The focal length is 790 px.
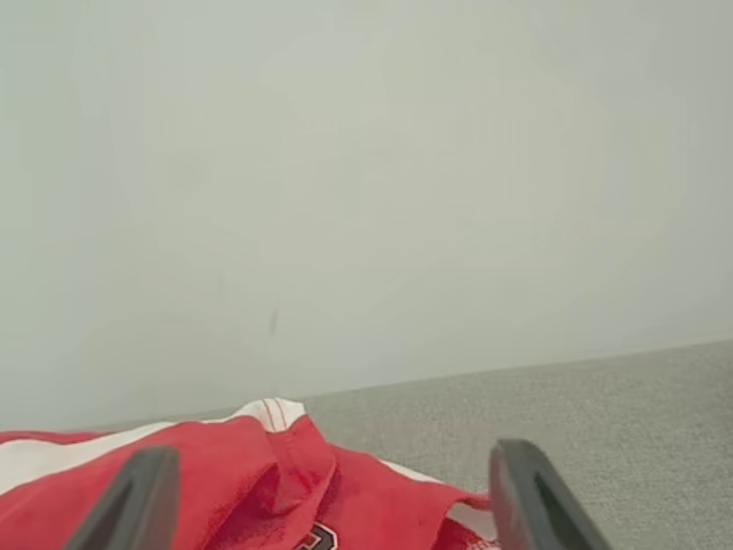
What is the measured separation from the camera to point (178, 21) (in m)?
0.573

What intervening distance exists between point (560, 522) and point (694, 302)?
0.560m

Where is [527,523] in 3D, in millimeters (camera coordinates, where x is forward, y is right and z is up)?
(88, 19, -29)

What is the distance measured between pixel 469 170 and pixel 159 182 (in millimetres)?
228

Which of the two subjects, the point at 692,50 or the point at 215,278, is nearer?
the point at 692,50

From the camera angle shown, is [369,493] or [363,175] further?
[363,175]

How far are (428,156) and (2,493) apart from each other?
1.329 feet

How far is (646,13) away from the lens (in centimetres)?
55.7

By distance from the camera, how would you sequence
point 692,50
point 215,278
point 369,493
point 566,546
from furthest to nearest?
point 215,278 → point 692,50 → point 369,493 → point 566,546

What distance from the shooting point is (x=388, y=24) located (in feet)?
1.862

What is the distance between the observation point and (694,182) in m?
0.581

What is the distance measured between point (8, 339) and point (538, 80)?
455mm

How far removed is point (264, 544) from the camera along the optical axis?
25.5cm

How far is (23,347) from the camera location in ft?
2.096

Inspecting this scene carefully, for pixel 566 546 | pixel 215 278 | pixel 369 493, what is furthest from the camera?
pixel 215 278

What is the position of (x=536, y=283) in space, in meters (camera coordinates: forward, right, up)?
(0.605, 0.131, -0.007)

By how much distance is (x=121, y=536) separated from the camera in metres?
0.087

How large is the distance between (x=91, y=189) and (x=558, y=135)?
0.343 metres

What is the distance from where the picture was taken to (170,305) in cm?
62.5

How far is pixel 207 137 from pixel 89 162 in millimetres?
91

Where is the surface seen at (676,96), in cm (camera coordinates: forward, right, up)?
(56.7, 21.3, 12.0)

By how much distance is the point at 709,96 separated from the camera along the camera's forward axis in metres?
0.566

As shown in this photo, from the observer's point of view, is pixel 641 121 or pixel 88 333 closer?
pixel 641 121
